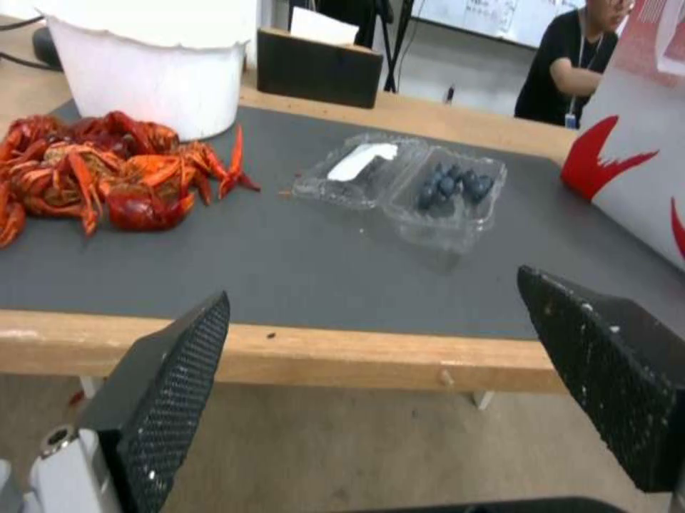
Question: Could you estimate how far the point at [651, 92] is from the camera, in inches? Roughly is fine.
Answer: 17 in

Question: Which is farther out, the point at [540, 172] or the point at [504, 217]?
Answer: the point at [540, 172]

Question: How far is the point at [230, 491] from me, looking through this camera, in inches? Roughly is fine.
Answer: 35 in

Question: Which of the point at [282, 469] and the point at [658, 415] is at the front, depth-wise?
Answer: the point at [658, 415]

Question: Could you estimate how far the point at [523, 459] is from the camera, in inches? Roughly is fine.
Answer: 45 in

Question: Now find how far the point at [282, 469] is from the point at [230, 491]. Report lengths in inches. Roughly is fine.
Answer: 6 in

